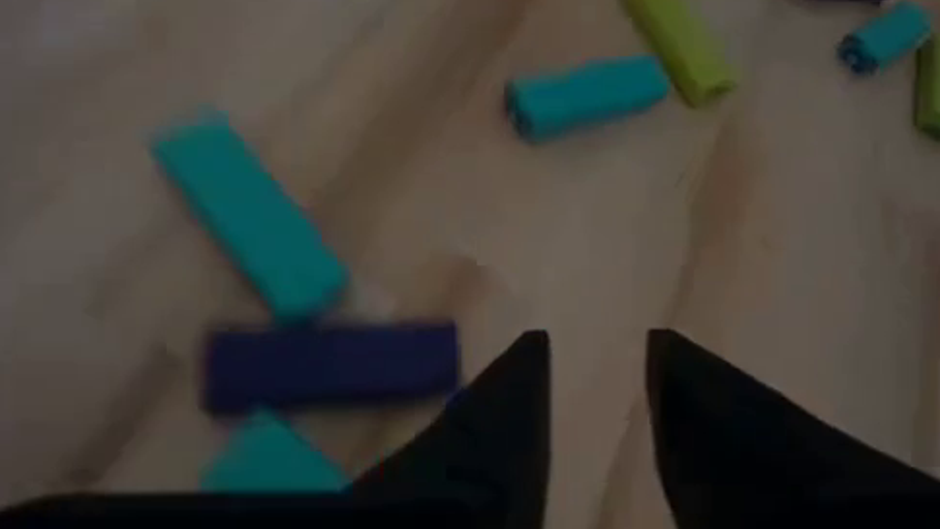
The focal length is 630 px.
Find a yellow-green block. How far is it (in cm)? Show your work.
Pixel: (675, 33)
Opposite edges: (650, 48), (699, 16)
Span in pixels = sqrt((699 - 650)**2 + (48 - 16)**2) = 59 px
True span ~ 2.9 cm
Depth = focal length * true span / span in pixels = 630 * 2.9 / 59 = 31.0 cm
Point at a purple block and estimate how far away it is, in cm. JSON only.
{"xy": [330, 365], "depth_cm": 18.8}
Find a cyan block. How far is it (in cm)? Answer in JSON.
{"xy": [250, 216], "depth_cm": 19.9}
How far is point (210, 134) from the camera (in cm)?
20.6
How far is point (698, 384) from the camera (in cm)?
8.1
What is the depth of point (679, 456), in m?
0.09
